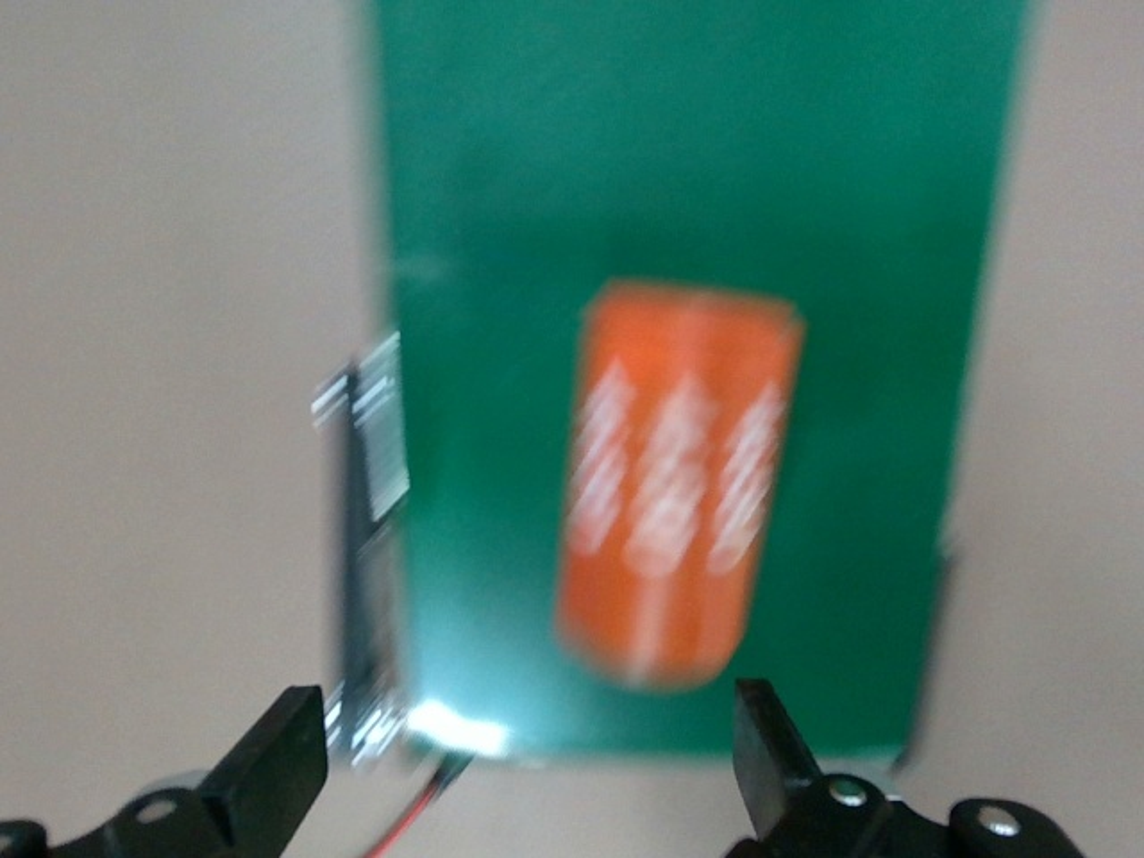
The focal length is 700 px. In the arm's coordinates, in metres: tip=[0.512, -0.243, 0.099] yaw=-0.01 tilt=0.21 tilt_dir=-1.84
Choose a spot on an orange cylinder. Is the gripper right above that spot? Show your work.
Orange cylinder: at (689, 367)
Spot straight below the gripper: (547, 621)
Gap right in the image: about 0.035 m
Gap up in the image: about 0.078 m
Image right, in the arm's axes = (cos(yaw), sin(yaw)) = (cos(-0.01), sin(-0.01)) = (1.000, -0.010)
Image up, in the arm's axes = (-sin(yaw), cos(yaw)) = (0.010, 1.000)
Move = gap right * image right + gap up * image up = 0.035 * (1.000, -0.010) + 0.078 * (0.010, 1.000) = (0.036, 0.078) m
Target = tip + move = (0.512, -0.243) + (0.036, 0.078) = (0.548, -0.165) m
Distance to move = sqrt(0.036^2 + 0.078^2) = 0.086 m
Lined up (within 0.02 m)? 0.086 >= 0.02, so no
